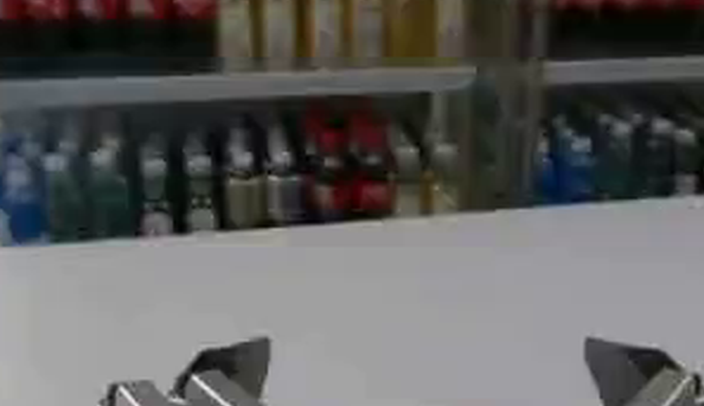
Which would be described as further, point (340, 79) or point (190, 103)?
point (190, 103)

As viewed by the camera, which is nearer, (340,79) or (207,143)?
(340,79)

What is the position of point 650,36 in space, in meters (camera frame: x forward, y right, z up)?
(1.410, 0.553, 0.307)

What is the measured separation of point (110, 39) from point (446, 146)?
597mm

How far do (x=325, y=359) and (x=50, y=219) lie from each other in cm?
101.0

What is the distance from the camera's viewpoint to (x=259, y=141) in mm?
1445

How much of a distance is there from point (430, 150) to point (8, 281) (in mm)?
999

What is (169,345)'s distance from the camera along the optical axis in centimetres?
43.7

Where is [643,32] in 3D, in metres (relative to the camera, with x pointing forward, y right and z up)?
(1.404, 0.538, 0.314)

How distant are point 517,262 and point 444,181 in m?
0.891

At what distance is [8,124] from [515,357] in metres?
1.274

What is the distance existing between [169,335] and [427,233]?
0.672 ft

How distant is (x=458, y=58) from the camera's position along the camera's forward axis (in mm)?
1337

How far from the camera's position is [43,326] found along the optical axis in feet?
1.491

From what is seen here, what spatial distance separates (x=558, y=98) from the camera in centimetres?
160.3

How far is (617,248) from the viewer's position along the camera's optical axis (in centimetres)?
54.9

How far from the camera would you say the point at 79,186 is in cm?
129.9

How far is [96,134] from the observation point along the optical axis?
1.414 m

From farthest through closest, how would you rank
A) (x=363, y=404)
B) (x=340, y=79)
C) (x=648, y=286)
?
1. (x=340, y=79)
2. (x=648, y=286)
3. (x=363, y=404)

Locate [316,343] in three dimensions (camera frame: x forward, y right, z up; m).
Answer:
(0.440, -0.019, -0.077)

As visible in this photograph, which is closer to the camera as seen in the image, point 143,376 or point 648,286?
point 143,376

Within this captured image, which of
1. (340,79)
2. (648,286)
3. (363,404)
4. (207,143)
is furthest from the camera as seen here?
(207,143)

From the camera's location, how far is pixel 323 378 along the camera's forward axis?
1.344 ft
